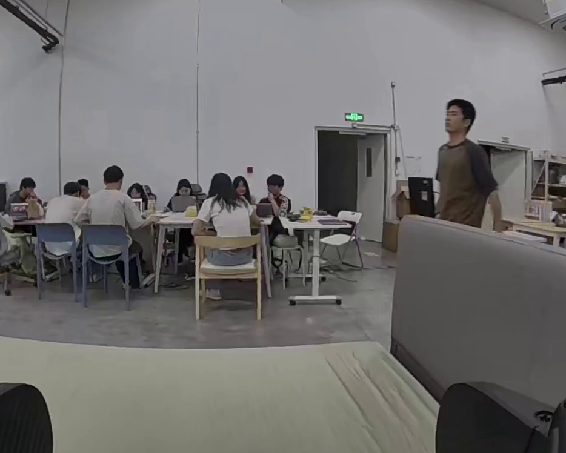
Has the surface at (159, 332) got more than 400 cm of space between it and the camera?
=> No.
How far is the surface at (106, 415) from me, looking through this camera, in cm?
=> Its depth is about 77.4 cm.
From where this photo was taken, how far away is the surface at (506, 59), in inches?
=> The surface at (506, 59) sits about 258.2 in away.
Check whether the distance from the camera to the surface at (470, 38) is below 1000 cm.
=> Yes.
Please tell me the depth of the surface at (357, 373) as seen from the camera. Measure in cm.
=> It's roughly 108.6 cm from the lens.
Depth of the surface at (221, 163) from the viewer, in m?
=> Estimated at 5.784 m.
